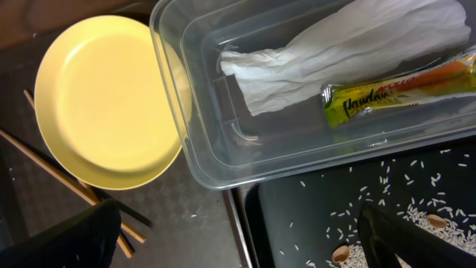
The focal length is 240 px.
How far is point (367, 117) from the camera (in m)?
0.229
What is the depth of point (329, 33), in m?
0.215
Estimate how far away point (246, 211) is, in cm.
26.6
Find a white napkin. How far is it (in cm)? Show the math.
Position in the image: (379, 33)
Edge pixels: (333, 14), (359, 81)
Span in pixels = √((359 - 333)² + (81 - 14)²) = 72 px
Real span ≈ 6.5 cm
Depth = focal length × real span / span in pixels = 240 × 6.5 / 72 = 21.7 cm
